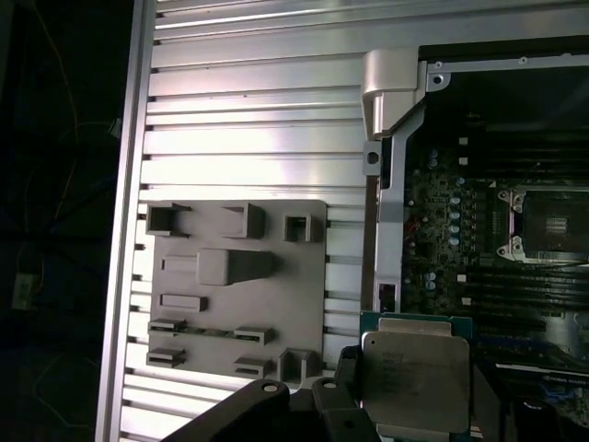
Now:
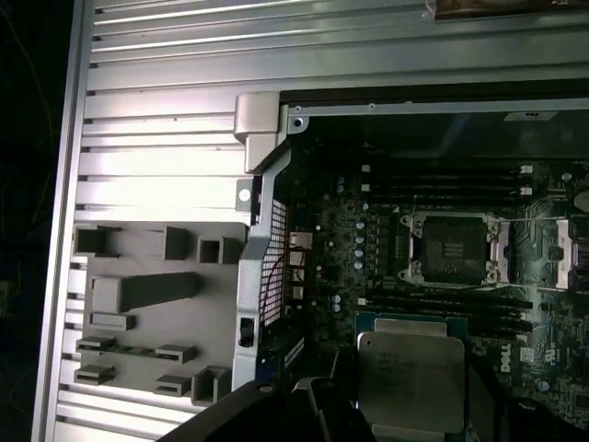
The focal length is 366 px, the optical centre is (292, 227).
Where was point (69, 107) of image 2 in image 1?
[133, 84]
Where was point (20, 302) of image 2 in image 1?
[44, 295]
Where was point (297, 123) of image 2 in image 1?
[437, 81]
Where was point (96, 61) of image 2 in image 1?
[159, 38]
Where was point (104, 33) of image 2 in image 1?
[168, 9]
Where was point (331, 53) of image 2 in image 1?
[415, 26]
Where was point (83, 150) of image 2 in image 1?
[147, 128]
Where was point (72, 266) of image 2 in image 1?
[136, 247]
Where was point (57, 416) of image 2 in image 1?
[123, 400]
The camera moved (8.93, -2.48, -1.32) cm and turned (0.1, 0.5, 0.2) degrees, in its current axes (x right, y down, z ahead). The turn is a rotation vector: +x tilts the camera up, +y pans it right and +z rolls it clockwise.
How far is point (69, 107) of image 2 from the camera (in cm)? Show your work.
Same point in image 1: (133, 84)
Lens distortion: small
Without the rotation = (133, 84) rotated by (-0.1, -0.5, -0.2) degrees = (129, 85)
Disparity in x = 129 - 69 = 60 px
Pixels from centre = 129 - 292 = -163 px
Depth = (focal length × move right - pixels from centre × move ahead) / disparity = (366 × 8.93 - (-163) × (-1.32)) / 60 = (3268.38 - 215.16) / 60 = 3053.22 / 60 = 50.9 cm
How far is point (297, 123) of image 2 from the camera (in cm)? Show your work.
Same point in image 1: (437, 81)
Lens distortion: small
Without the rotation = (437, 81) rotated by (-0.1, -0.5, -0.2) degrees = (433, 82)
Disparity in x = 433 - 297 = 136 px
Pixels from centre = 433 - 292 = 141 px
Depth = (focal length × move right - pixels from centre × move ahead) / disparity = (366 × 8.93 - 141 × (-1.32)) / 136 = (3268.38 - (-186.12)) / 136 = 3454.5 / 136 = 25.4 cm
